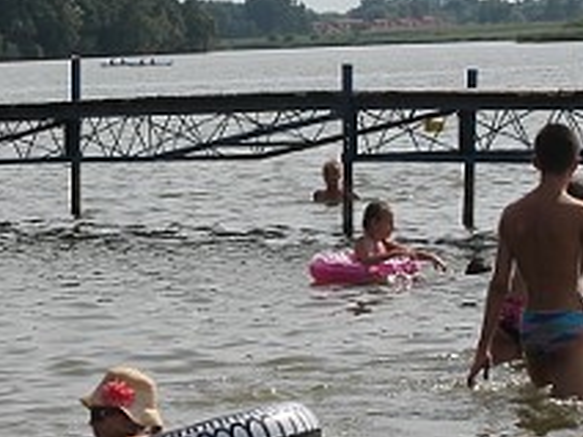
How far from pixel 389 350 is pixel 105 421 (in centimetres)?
667

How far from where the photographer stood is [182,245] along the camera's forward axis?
30905 millimetres

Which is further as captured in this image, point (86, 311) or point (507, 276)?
point (86, 311)

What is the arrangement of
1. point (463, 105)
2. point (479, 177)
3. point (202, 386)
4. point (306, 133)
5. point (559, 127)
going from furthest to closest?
point (306, 133) → point (479, 177) → point (463, 105) → point (202, 386) → point (559, 127)

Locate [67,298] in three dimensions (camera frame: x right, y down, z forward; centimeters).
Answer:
(-230, 82, 2404)

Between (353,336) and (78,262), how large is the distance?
31.8 feet

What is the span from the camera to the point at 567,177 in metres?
13.0

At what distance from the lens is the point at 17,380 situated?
1739cm

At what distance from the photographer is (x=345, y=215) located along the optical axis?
30904 mm

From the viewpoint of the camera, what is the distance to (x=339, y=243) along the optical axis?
3001 centimetres

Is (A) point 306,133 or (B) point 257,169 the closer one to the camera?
(B) point 257,169

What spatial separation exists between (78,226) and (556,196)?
22.1m

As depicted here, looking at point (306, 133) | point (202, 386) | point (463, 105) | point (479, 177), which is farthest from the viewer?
point (306, 133)

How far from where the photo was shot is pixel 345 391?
15839mm

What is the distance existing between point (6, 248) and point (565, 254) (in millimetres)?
18282

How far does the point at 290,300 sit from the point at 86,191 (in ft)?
78.3

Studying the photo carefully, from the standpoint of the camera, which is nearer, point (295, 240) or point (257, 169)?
point (295, 240)

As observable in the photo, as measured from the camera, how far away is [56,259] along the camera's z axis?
1142 inches

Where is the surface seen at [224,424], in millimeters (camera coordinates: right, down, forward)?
(-327, 1001, 11394)

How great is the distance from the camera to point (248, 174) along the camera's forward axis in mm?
51942

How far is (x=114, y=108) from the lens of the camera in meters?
33.3

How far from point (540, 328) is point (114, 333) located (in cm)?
738

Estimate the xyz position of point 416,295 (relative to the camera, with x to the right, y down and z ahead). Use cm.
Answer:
(118, 73, 2221)
